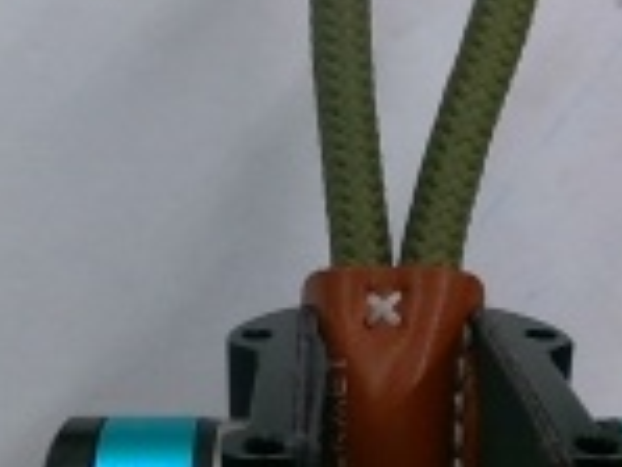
[request] Estimate the camera's range to point (22, 352). (Unit: cm)
[reply] 14.1
[request] Hey, which is nearer the camera, point (185, 14) or point (523, 456)?
[reply] point (523, 456)
[request] What is the distance between point (369, 106) and point (202, 398), measured point to point? (Unit: cm)
[reply] 6.8
[request] For point (202, 398) and point (369, 106), which is farther from the camera?
[reply] point (202, 398)
